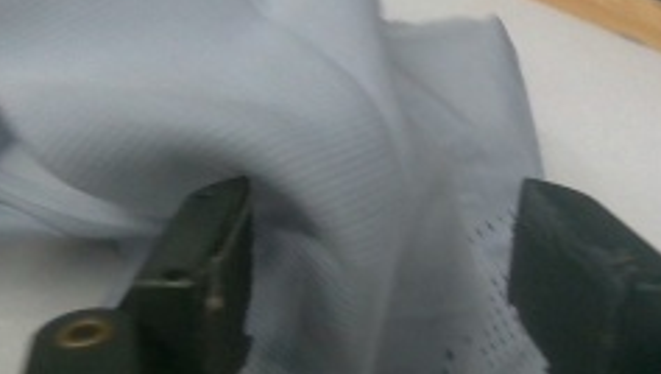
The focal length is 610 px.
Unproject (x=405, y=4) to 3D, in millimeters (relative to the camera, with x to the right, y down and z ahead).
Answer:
(45, -110, 366)

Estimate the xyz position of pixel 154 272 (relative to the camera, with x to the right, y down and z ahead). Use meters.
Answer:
(-0.021, 0.010, 0.072)

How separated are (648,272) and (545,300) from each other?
0.018 m

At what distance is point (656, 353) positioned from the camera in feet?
0.226

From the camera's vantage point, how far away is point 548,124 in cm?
30.7

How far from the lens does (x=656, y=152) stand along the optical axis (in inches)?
11.79

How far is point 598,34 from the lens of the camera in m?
0.362

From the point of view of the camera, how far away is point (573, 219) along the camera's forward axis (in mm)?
85

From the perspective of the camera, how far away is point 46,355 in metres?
0.063

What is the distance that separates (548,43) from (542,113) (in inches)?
2.49

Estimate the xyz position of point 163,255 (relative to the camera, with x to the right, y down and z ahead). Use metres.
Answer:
(-0.021, 0.009, 0.076)

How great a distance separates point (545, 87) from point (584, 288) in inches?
10.63

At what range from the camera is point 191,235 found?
0.081 meters

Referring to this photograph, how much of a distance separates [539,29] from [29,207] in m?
0.303

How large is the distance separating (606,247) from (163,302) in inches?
2.17

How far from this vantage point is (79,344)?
0.212ft

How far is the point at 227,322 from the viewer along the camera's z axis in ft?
0.258

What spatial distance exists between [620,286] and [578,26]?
13.24 inches
